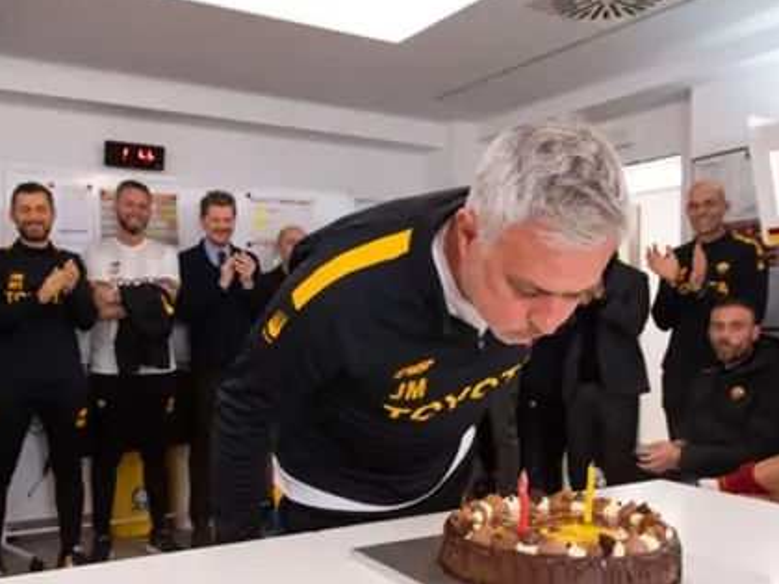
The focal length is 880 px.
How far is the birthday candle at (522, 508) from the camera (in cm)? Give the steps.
Edge pixels: (524, 471), (522, 537)
Physical span ≈ 8.2 cm
Span in the image = √((524 − 522)² + (537 − 471)²) = 66 px
Depth = focal length × physical span ÷ span in the image = 880 × 8.2 ÷ 66 = 109.3 cm
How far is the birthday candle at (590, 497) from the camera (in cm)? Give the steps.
Edge pixels: (594, 464), (586, 523)
Physical span ≈ 8.1 cm
Span in the image = √((594 − 586)² + (523 − 464)²) = 60 px
Depth = focal length × physical span ÷ span in the image = 880 × 8.1 ÷ 60 = 118.8 cm
